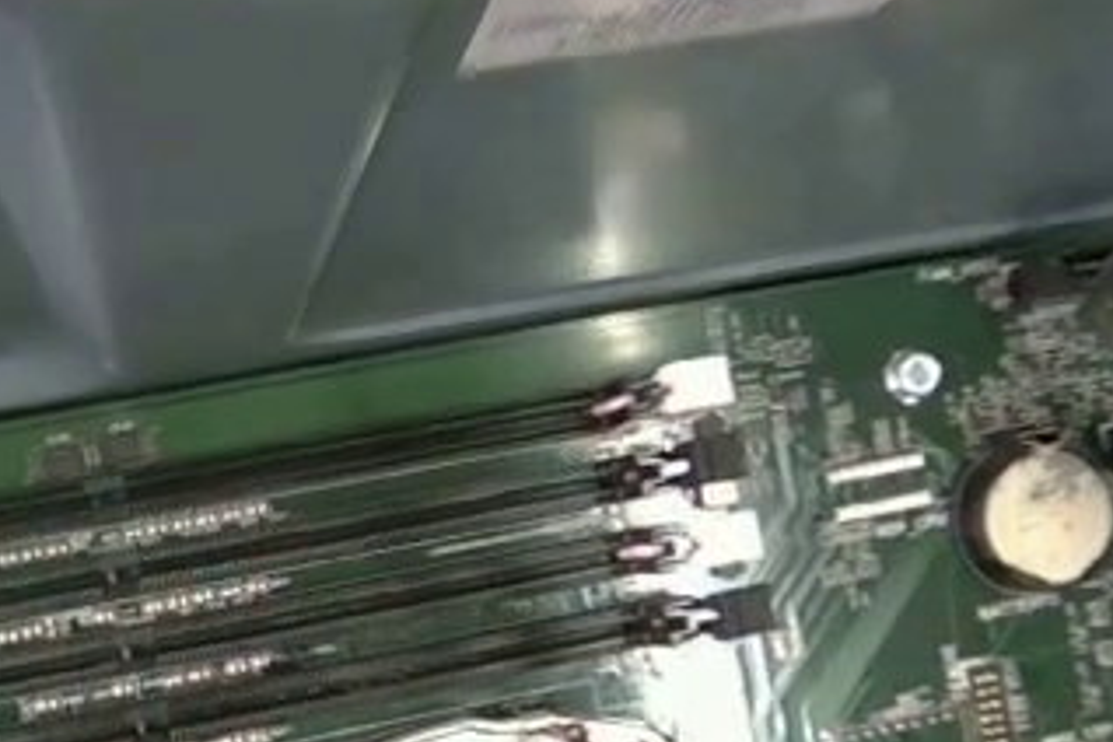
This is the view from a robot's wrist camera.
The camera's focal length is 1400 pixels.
which direction does the coin battery have to move sideways to be centered in the pic?
left

Is the coin battery wider than a width of 10 millimetres? (Y/N)
Y

